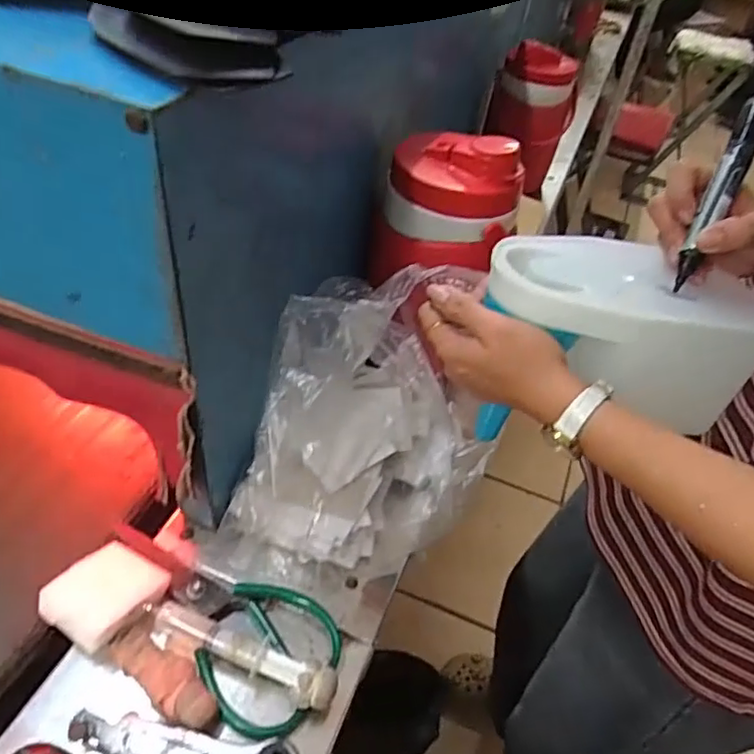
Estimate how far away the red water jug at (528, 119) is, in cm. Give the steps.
Edges: (578, 64), (524, 191)
Physical size ~ 23.1 cm
Apparent size = sqrt((578 - 524)**2 + (191 - 64)**2) = 138 px
Focal length ~ 620 px
Distance = focal length * physical size / apparent size = 620 * 23.1 / 138 = 103.8 cm
